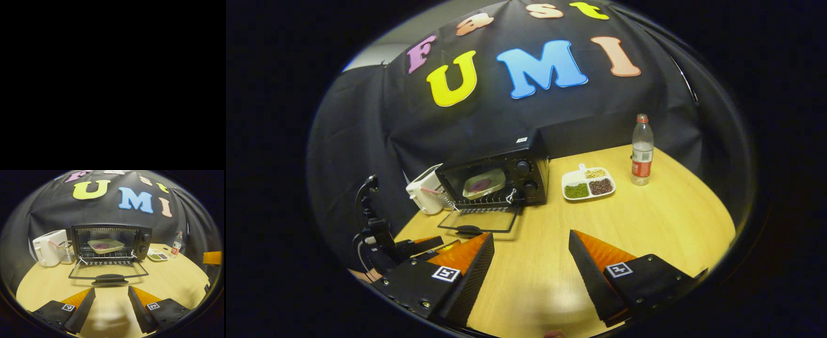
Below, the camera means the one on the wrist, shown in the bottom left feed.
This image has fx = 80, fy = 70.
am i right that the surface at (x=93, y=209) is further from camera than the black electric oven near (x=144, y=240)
Yes
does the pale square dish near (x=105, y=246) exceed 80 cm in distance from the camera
No
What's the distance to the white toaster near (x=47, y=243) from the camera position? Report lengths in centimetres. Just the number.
25.1
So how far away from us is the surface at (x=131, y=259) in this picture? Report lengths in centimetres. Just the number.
38.6
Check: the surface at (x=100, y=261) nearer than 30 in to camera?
Yes
